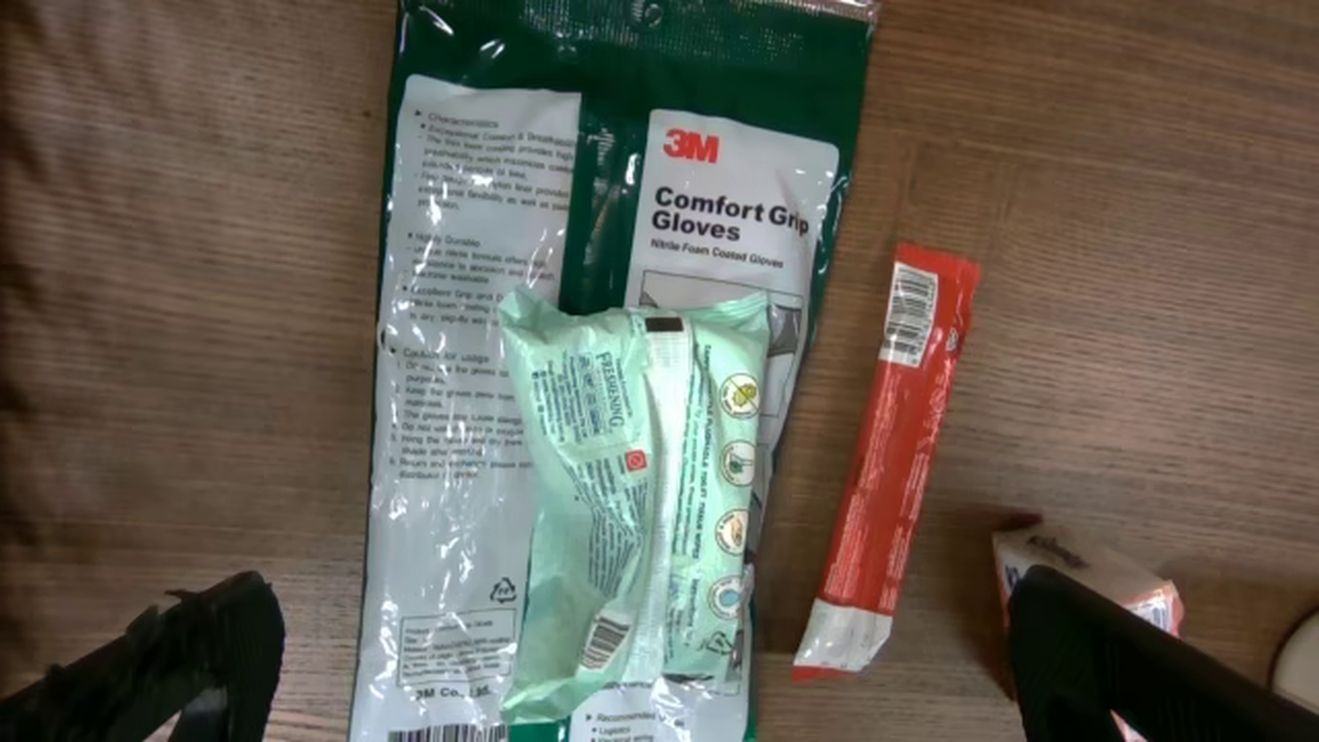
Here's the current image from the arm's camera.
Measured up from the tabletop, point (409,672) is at 2.3 centimeters.
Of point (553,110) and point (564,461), point (564,461) is higher.
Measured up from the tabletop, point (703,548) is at 4.3 centimeters.
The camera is 21.8 centimeters above the tabletop.
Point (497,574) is 2.1 centimeters above the tabletop.
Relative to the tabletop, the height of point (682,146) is 1.6 centimeters.
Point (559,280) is 1.7 centimeters above the tabletop.
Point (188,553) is 0.0 centimeters above the tabletop.
